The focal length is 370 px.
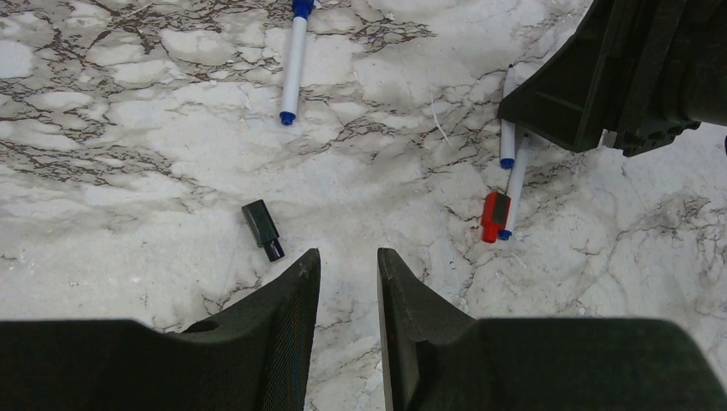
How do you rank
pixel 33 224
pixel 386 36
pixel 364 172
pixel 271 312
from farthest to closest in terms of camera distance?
pixel 386 36 > pixel 364 172 > pixel 33 224 > pixel 271 312

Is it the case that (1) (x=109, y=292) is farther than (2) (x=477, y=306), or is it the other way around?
(2) (x=477, y=306)

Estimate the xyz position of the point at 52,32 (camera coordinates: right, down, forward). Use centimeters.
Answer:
(-16.5, -9.4, 19.4)

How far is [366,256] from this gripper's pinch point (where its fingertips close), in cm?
7.8

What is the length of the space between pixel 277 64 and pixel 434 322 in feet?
0.675

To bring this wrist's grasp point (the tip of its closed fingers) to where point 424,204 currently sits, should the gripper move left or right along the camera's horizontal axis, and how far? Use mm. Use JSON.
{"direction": "right", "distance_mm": 46}

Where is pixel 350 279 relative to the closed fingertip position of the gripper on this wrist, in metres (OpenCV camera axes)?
(-0.003, 0.023, 0.071)

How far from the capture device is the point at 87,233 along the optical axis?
0.181 metres

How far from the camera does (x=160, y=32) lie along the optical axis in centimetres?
21.2

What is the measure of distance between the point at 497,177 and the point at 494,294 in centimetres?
8.4

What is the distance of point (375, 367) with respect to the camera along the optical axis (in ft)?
0.704

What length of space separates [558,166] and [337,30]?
0.198 m

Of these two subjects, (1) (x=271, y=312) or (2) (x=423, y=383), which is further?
(1) (x=271, y=312)

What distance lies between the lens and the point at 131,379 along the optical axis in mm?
34

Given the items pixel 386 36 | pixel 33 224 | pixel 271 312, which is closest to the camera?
pixel 271 312

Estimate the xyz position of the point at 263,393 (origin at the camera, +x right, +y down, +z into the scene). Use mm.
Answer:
(-18, 32, 65)

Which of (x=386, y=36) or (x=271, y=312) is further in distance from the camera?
(x=386, y=36)

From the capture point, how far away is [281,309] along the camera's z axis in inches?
3.32

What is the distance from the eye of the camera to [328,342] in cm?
20.9

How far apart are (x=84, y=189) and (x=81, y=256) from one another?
0.033 m

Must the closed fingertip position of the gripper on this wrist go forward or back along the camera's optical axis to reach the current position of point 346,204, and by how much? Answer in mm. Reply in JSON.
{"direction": "forward", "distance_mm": 80}

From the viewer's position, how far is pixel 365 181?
0.774 feet

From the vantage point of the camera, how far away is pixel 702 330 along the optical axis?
310 mm

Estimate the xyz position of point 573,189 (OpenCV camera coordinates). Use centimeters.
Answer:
(16.5, -1.6, 29.4)

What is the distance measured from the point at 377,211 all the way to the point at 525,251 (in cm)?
11.5

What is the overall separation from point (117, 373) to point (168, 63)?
8.76 inches

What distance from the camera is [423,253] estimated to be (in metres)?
0.239
